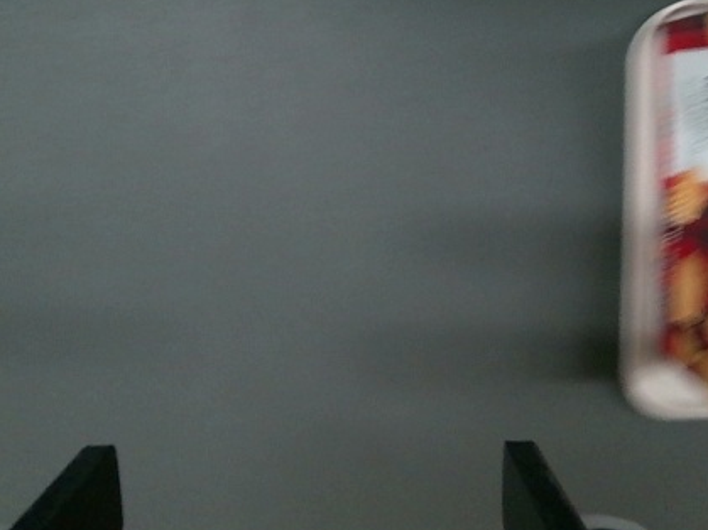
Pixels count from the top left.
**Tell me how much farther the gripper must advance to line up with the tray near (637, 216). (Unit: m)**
0.260 m

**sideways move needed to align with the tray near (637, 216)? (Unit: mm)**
right: 195 mm

